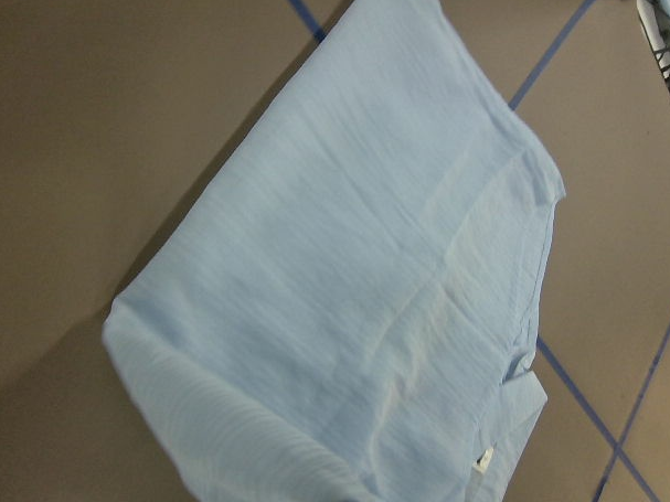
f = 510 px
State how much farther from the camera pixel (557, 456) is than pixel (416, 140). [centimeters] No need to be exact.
approximately 11 centimeters
